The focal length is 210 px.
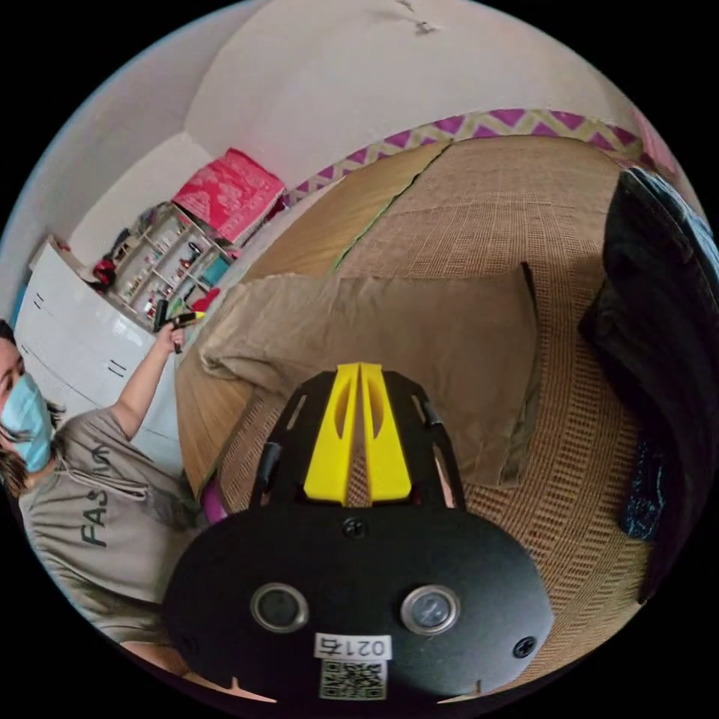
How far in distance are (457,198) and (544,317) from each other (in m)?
0.526

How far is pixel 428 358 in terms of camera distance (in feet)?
1.013

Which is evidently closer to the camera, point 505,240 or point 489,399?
point 489,399

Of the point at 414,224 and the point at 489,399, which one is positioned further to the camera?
the point at 414,224

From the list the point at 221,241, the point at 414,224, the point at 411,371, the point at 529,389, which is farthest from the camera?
the point at 221,241

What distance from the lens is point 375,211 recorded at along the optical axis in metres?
0.707

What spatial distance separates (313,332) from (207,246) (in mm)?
3260

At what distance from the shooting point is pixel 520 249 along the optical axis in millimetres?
312

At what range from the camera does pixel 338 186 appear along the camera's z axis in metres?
1.505

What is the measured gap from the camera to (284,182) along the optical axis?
218.4 centimetres

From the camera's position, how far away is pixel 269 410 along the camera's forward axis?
432 mm

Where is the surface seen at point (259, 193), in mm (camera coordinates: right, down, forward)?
(-1427, -2387, 2133)

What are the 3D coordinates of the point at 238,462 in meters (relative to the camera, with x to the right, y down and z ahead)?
(-0.282, 0.219, 0.405)

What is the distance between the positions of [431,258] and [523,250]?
201 mm

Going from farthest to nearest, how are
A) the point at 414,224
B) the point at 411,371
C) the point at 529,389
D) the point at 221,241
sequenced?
the point at 221,241 → the point at 414,224 → the point at 411,371 → the point at 529,389

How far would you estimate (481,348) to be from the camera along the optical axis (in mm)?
272

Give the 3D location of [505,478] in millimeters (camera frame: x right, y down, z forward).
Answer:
(163, 128, 187)

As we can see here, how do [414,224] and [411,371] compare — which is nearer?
[411,371]

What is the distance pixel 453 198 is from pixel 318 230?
2.260 ft

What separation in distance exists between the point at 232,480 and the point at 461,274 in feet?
2.144

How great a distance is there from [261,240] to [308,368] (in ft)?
7.519

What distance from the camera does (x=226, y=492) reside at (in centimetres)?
37.7

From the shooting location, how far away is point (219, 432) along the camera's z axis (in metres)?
0.490
